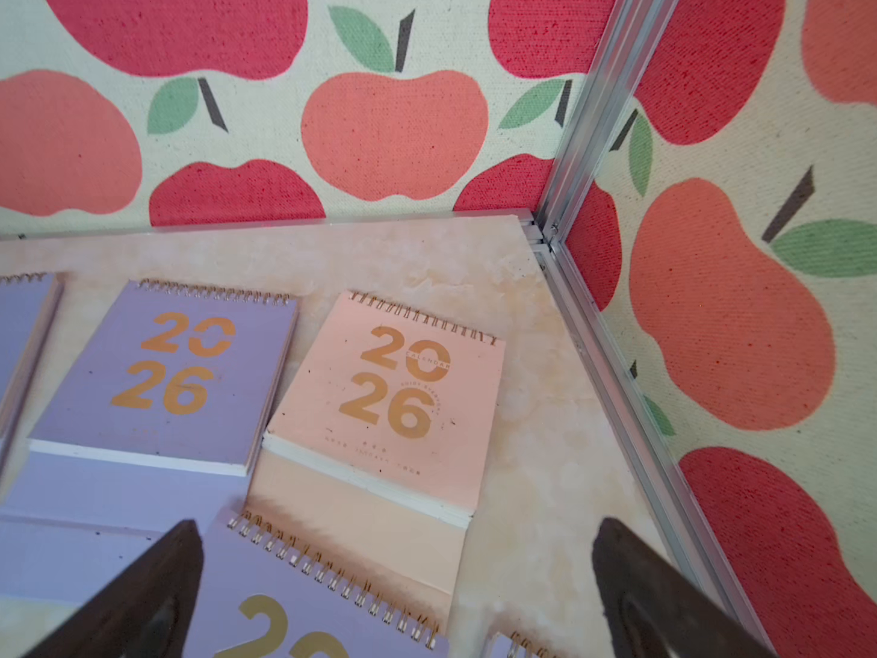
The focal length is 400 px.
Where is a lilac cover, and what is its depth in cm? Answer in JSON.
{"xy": [212, 435], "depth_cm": 27.3}
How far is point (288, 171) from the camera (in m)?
0.42
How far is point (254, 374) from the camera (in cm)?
30.0
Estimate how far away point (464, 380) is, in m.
0.31
